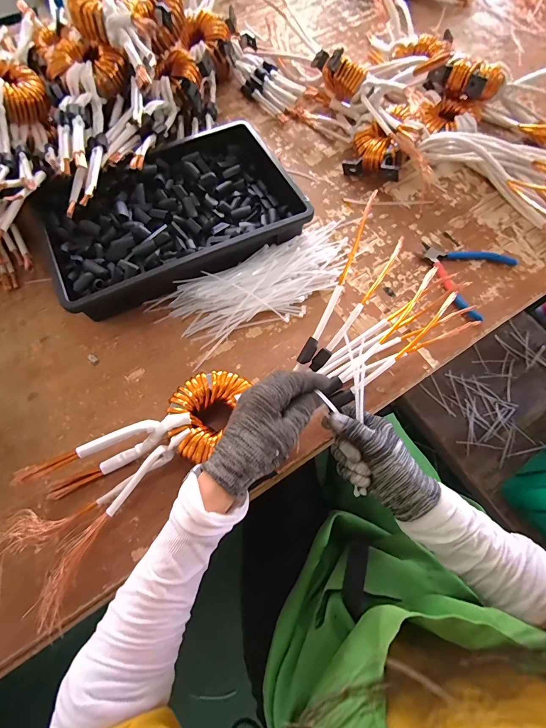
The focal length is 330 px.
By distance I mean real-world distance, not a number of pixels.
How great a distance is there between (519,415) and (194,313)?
105.6 centimetres

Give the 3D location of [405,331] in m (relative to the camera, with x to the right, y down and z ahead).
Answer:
(0.192, -0.047, 0.479)

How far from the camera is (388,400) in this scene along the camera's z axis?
43.6 centimetres

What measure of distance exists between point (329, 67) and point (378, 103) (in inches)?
4.02

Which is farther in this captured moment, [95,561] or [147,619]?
[95,561]

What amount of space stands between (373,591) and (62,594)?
0.34 meters

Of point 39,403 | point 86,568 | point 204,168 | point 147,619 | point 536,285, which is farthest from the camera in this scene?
point 204,168

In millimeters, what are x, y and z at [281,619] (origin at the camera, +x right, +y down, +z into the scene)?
(11, 334, 433)

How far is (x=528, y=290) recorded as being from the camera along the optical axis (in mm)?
501

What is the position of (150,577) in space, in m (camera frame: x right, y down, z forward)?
(-0.096, 0.167, 0.259)

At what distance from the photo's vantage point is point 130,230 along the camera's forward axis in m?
0.48

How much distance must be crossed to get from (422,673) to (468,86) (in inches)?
32.17

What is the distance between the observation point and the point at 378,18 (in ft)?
2.57

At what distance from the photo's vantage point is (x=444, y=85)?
598mm

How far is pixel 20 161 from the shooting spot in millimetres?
459

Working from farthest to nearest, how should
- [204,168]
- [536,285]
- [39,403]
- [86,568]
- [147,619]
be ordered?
[204,168] > [536,285] > [39,403] > [86,568] > [147,619]

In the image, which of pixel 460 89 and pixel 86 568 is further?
pixel 460 89

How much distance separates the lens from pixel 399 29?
681 millimetres

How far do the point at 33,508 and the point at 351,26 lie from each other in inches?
45.50

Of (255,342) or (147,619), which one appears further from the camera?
(255,342)

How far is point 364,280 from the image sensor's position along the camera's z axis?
51.4cm

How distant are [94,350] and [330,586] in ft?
1.43

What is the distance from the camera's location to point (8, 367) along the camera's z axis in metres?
0.46
